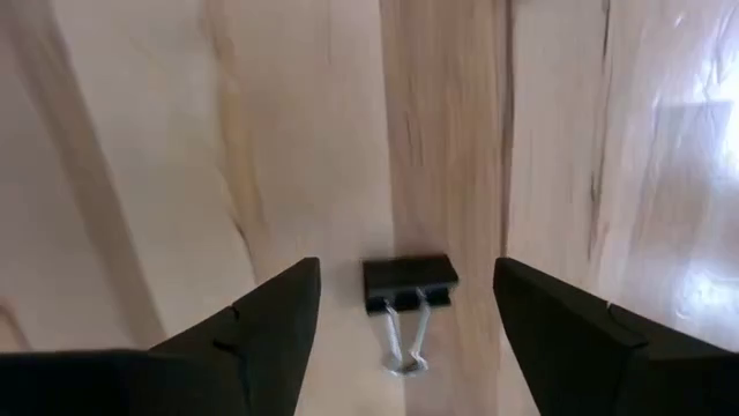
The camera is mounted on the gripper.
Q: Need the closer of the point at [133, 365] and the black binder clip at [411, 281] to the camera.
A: The point at [133, 365]
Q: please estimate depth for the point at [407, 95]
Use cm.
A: 12.1 centimetres
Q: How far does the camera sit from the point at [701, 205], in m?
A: 0.154 metres
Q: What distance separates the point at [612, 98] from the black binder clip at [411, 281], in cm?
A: 9.6 centimetres
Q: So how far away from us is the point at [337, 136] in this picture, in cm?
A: 12.2 centimetres
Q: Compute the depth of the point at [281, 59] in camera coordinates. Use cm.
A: 11.1 centimetres
